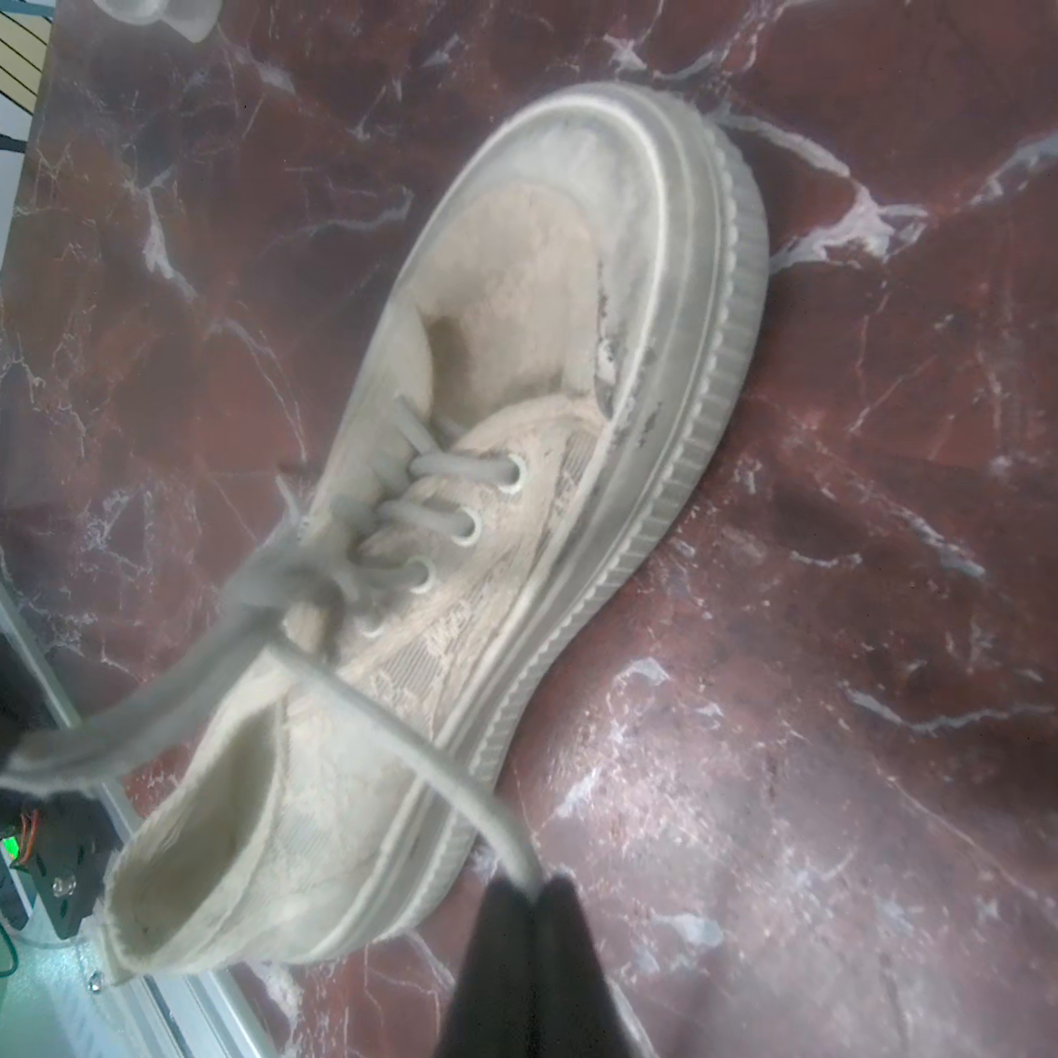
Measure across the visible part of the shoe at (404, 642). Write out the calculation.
Physical size ≈ 22.2 cm
Edges: (234, 960), (691, 111)
Size in the image = sqrt((691 - 234)^2 + (960 - 111)^2) = 964 px
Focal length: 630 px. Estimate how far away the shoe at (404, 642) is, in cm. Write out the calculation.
Depth = focal length * physical size / size in the image = 630 * 22.2 / 964 = 14.5 cm
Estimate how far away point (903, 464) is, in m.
0.144
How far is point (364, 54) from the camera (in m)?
0.252
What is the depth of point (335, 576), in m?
0.147
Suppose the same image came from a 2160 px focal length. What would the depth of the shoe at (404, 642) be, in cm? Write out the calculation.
Depth = focal length * physical size / size in the image = 2160 * 22.2 / 964 = 49.7 cm
